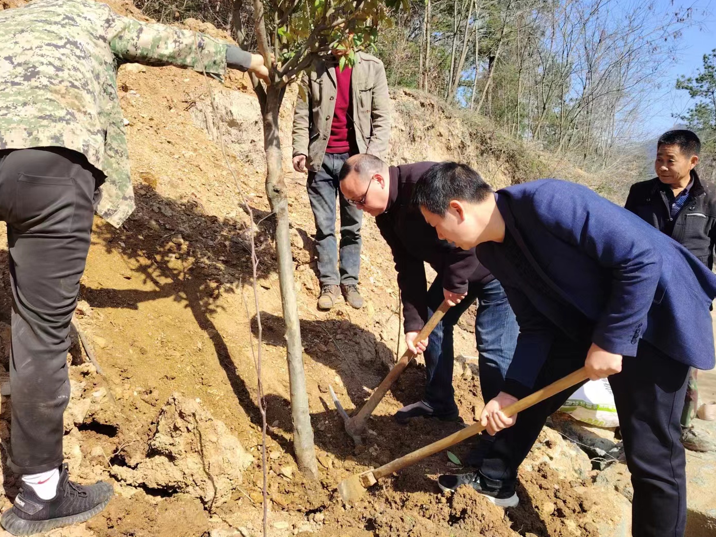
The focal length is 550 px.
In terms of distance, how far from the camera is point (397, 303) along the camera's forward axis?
501cm

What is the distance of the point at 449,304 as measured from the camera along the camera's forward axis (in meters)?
3.02

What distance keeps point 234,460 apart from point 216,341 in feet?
2.85

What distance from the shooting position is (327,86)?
393 cm

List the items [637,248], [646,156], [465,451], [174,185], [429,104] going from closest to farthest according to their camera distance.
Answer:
1. [637,248]
2. [465,451]
3. [174,185]
4. [429,104]
5. [646,156]

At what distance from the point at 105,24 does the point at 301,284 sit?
2476 mm

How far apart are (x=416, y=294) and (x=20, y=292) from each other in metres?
2.02

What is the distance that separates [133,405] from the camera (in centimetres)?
262

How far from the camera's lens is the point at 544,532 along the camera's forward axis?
8.45ft

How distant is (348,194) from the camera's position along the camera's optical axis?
285cm

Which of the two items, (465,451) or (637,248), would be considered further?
(465,451)

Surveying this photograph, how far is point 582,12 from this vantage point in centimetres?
1383

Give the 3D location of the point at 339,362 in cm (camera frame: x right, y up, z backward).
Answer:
(-12, -62, -368)

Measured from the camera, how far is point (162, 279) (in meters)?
3.43

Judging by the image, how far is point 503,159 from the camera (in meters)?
11.3

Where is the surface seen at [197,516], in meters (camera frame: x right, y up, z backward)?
(-0.64, -0.99, -2.28)

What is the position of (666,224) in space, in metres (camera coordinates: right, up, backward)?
(1.87, 0.27, -3.30)

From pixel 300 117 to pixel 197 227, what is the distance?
1.11m

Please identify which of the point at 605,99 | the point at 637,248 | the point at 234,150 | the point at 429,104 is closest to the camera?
the point at 637,248

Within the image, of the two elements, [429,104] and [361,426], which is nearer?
[361,426]

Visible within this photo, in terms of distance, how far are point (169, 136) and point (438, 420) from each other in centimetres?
358

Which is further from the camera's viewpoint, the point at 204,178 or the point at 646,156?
the point at 646,156

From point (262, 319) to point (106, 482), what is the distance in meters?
1.51
